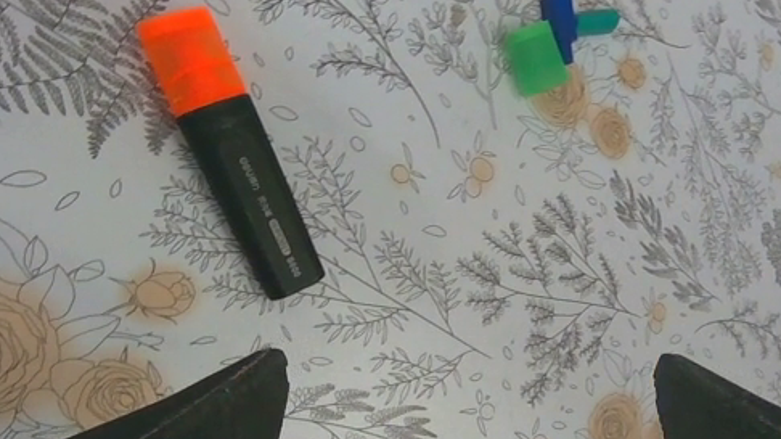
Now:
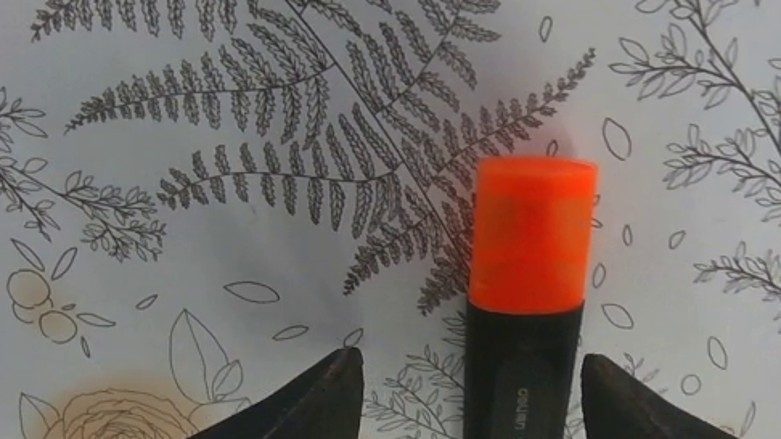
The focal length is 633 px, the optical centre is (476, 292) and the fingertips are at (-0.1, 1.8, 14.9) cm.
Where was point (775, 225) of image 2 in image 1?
[341, 28]
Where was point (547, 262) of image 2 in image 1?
[208, 68]
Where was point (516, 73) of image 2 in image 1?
out of view
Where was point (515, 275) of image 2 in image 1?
[193, 82]
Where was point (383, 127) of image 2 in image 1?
[63, 37]
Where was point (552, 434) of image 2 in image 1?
[282, 190]
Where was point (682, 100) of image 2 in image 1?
out of view
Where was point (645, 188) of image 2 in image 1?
[251, 28]
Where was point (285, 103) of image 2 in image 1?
out of view
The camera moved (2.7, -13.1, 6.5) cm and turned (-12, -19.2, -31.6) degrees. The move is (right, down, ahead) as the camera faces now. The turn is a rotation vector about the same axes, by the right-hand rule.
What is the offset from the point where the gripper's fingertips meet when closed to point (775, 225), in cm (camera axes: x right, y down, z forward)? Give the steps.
Match in image 1: (341, 28)
Lens distortion: small
Without the rotation = (341, 28) rotated by (12, 19.2, 31.6) degrees = (765, -126)
Shift in y = -126 - 225 = -351 px
Pixels from centre = -126 - 292 = -418 px
Depth = (focal length × move down - pixels from centre × move ahead) / shift = (633 × (-13.1) - (-418) × 6.5) / (-351) = (-8292.3 - (-2717)) / (-351) = -5575.3 / (-351) = 15.9 cm
Right of the camera = (x - centre x) × depth / focal length = (775 - 476) × 15.9 / 633 = 7.5 cm
Down from the camera = (y - centre y) × depth / focal length = (225 - 292) × 15.9 / 633 = -1.7 cm
Offset = (right, down, depth) - fingertips = (7.5, -1.7, 15.9) - (-0.1, 1.8, 14.9) = (7.6, -3.5, 1.0) cm
Between the fingers? no
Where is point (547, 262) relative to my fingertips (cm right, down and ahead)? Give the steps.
Match in image 1: (208, 68)
Lens distortion: small
Without the rotation = (208, 68) rotated by (12, 19.2, 31.6) degrees = (609, -135)
Shift in y = -135 - 262 = -397 px
Pixels from centre = -135 - 292 = -427 px
Depth = (focal length × move down - pixels from centre × move ahead) / shift = (633 × (-13.1) - (-427) × 6.5) / (-397) = (-8292.3 - (-2775.5)) / (-397) = -5516.8 / (-397) = 13.9 cm
Right of the camera = (x - centre x) × depth / focal length = (547 - 476) × 13.9 / 633 = 1.6 cm
Down from the camera = (y - centre y) × depth / focal length = (262 - 292) × 13.9 / 633 = -0.7 cm
Offset = (right, down, depth) - fingertips = (1.6, -0.7, 13.9) - (-0.1, 1.8, 14.9) = (1.7, -2.5, -1.0) cm
Between the fingers? no
